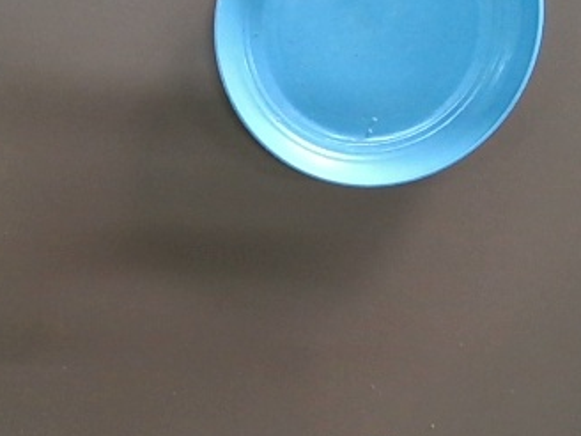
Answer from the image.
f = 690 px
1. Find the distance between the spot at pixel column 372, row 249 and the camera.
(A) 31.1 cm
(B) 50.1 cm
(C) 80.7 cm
B
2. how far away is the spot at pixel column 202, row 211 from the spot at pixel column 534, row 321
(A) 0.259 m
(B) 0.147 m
A
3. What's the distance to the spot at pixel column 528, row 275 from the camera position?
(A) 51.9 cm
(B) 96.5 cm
A
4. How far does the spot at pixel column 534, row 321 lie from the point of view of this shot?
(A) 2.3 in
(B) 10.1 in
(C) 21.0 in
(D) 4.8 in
C
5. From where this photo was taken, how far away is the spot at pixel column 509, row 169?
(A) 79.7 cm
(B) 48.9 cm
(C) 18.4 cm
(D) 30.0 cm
B
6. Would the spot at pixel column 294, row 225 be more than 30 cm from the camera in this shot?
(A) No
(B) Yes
B
